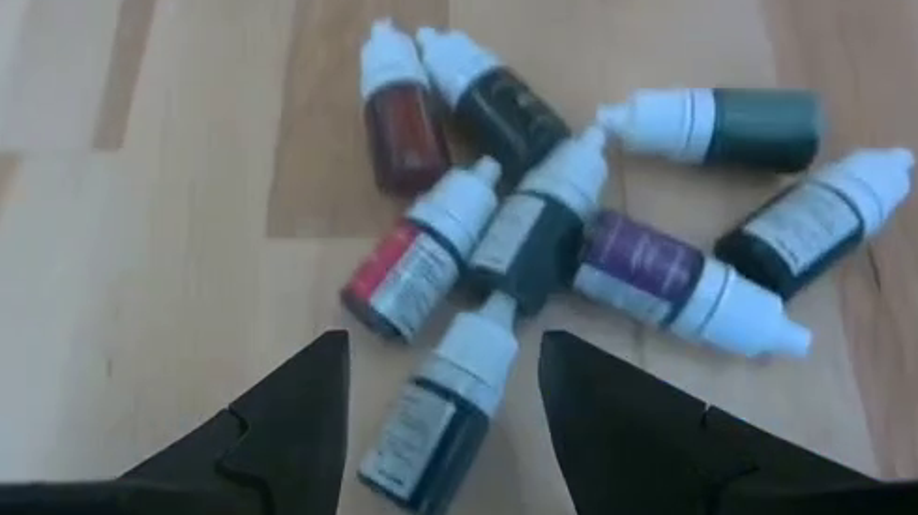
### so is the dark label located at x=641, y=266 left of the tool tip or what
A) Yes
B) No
B

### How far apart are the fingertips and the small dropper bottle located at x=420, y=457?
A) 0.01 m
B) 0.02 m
B

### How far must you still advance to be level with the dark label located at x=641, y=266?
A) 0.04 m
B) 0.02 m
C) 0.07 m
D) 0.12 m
B

